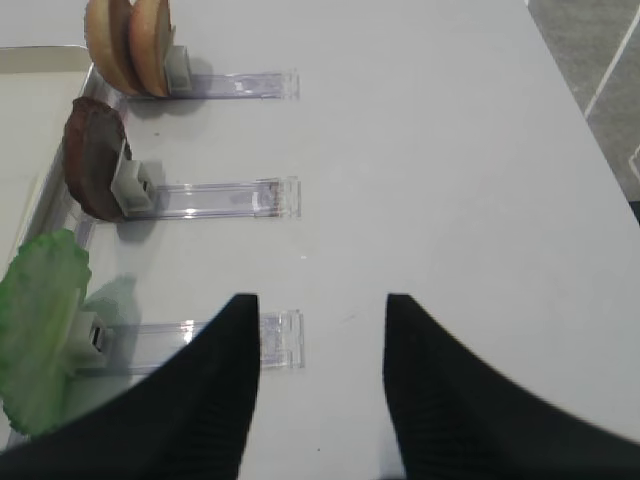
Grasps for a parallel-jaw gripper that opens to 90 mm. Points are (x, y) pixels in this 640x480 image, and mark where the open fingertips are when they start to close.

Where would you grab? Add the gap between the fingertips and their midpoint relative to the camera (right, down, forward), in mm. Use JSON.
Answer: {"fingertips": [[48, 155], [138, 141]], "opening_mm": 61, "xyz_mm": [-164, -54, 352]}

